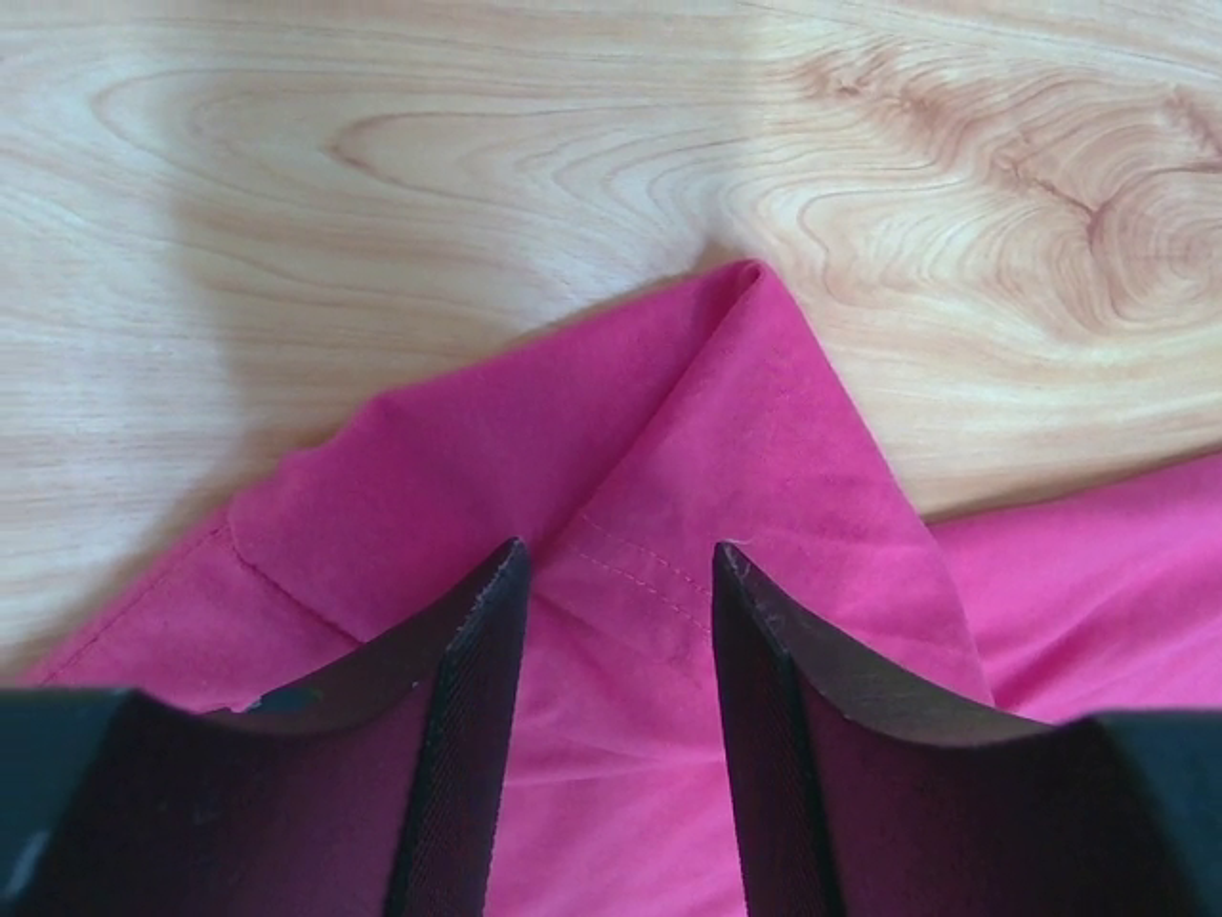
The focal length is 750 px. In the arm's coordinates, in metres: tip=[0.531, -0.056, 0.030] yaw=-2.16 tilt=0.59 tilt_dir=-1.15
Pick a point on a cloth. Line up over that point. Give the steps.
Cloth: at (680, 421)
Spot straight below the gripper: (608, 552)
Error right in the image ≈ 0.014 m
Error up in the image ≈ 0.027 m
Image right, in the arm's axes = (cos(yaw), sin(yaw)) = (cos(-2.16), sin(-2.16)) = (-0.556, -0.831)
Image up, in the arm's axes = (-sin(yaw), cos(yaw)) = (0.831, -0.556)
Move = error right × image right + error up × image up = 0.014 × (-0.556, -0.831) + 0.027 × (0.831, -0.556) = (0.015, -0.027) m
New position = tip + move = (0.531, -0.056) + (0.015, -0.027) = (0.546, -0.083) m
Distance to move = √(0.015² + (-0.027)²) = 0.031 m
Lined up before the move (within 0.02 m)? 0.031 ≥ 0.02, so no
